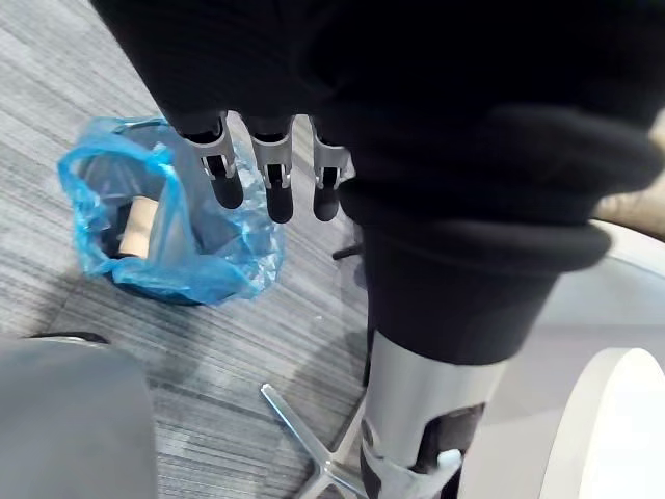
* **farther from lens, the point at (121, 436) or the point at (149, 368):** The point at (149, 368).
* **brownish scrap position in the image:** (134, 224)
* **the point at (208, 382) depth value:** 59 centimetres.
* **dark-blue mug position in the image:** Can't see any dark-blue mug.
